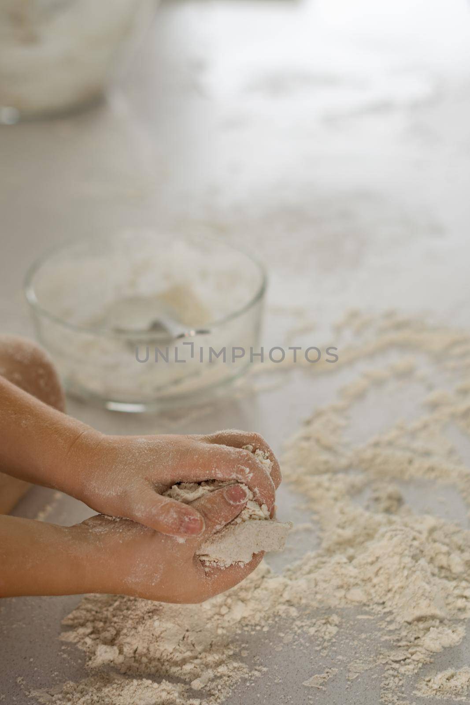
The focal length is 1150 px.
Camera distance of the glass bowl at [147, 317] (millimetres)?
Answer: 816 millimetres
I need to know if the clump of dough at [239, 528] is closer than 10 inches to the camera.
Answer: no
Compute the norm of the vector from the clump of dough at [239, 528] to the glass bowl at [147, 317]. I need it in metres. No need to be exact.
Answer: 0.26 metres
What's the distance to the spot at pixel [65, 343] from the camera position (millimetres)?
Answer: 768 millimetres
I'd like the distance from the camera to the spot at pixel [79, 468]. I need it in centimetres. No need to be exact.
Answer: 60 centimetres
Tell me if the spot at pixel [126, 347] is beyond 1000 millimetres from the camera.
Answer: no
